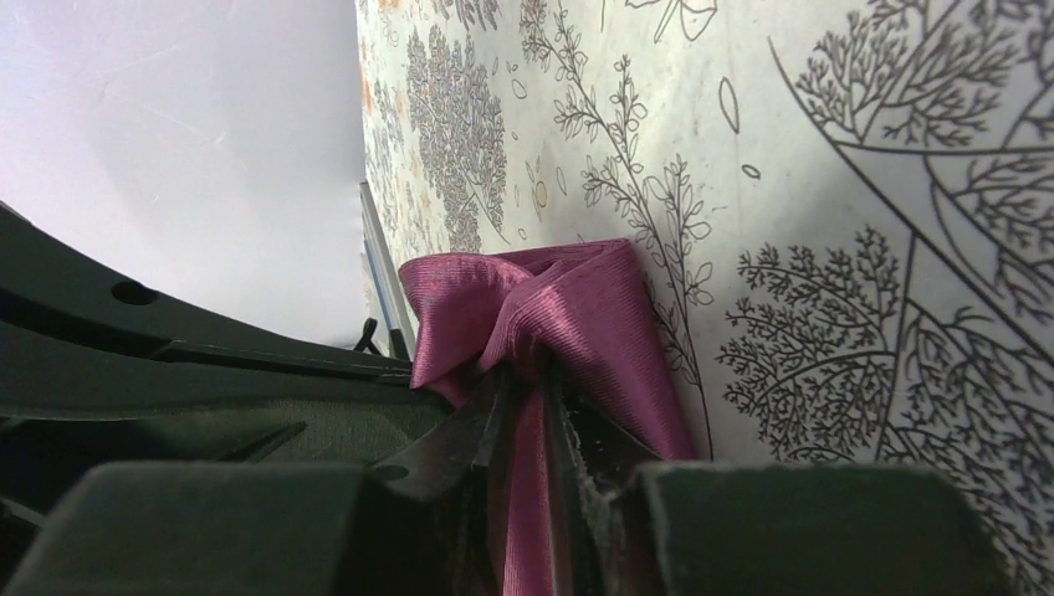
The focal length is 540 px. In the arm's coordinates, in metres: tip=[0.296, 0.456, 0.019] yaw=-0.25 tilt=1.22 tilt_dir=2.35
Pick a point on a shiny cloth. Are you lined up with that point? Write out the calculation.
Shiny cloth: at (517, 307)
Where the gripper would land, going straight down: (529, 370)
Gap right in the image ~ 0.023 m (measured parallel to the ground, though from here the point appears left of the landing spot)
Gap up in the image ~ 0.028 m
Image right, in the arm's axes = (cos(yaw), sin(yaw)) = (cos(-0.25), sin(-0.25)) = (0.969, -0.247)
Image up, in the arm's axes = (-sin(yaw), cos(yaw)) = (0.247, 0.969)
Move = gap right * image right + gap up * image up = 0.023 * (0.969, -0.247) + 0.028 * (0.247, 0.969) = (0.029, 0.021) m
Goal = tip + move = (0.296, 0.456) + (0.029, 0.021) = (0.325, 0.477) m
Length of the move = sqrt(0.029**2 + 0.021**2) = 0.036 m
Lined up (within 0.02 m)? 0.036 >= 0.02, so no
